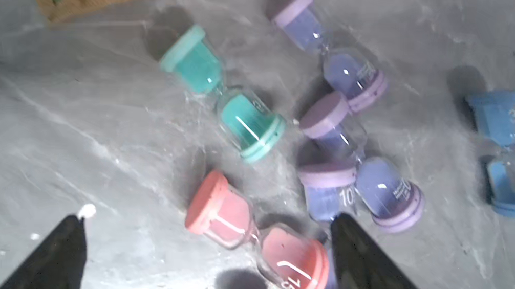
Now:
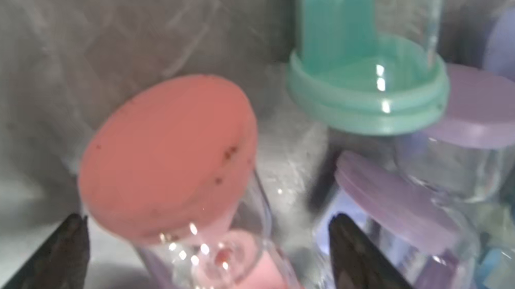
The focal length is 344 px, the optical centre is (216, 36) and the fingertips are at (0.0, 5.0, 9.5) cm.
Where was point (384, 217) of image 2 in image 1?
[309, 183]
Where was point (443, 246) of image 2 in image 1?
[351, 181]
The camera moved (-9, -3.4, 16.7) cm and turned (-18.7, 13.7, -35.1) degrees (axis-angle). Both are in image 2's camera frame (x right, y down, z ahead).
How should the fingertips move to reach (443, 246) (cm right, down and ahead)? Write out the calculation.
In image 1: (351, 181)
Lens distortion: small
Without the rotation = (351, 181) rotated by (18.7, -13.7, 35.1) degrees = (197, 85)
Disparity in x = 197 - 443 = -246 px
Pixels from centre = 197 - 216 = -19 px
Depth = (focal length * move right - pixels from centre * move ahead) / disparity = (344 * (-9) - (-19) * 16.7) / (-246) = (-3096 - (-317.3)) / (-246) = -2778.7 / (-246) = 11.3 cm
Right of the camera: about 7.5 cm
Down from the camera: about 6.5 cm
From the fingertips = (right, down, depth) - fingertips = (7.5, 6.5, 11.3) - (0.0, 5.0, 9.5) = (7.5, 1.5, 1.8) cm
Between the fingers? no
